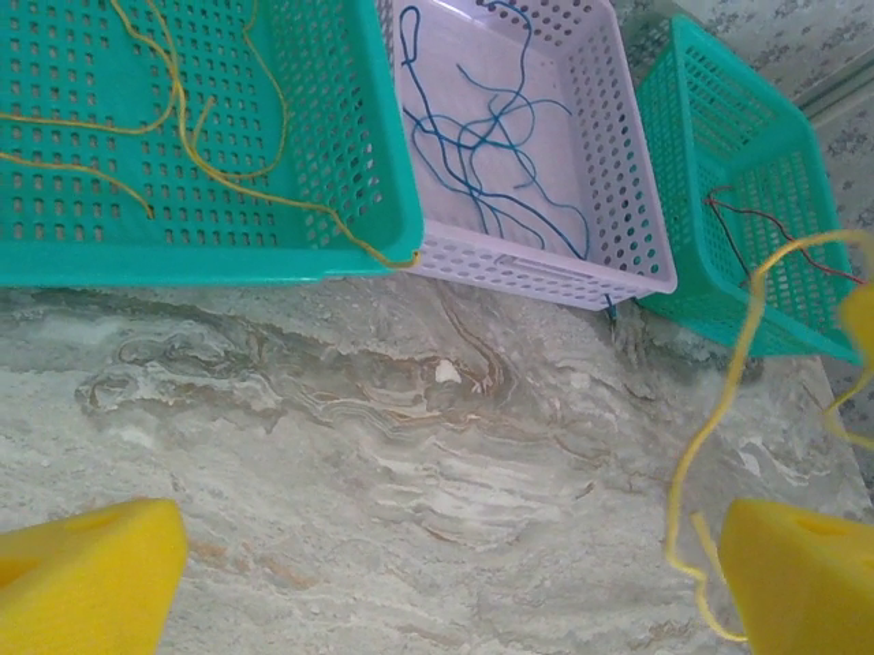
estimated depth of the teal basket seen at (71, 62) ... 0.324 metres
the teal basket seen at (71, 62) left or right of hand ... left
Wrist image vertical direction from the gripper axis for the teal basket seen at (71, 62) ... up
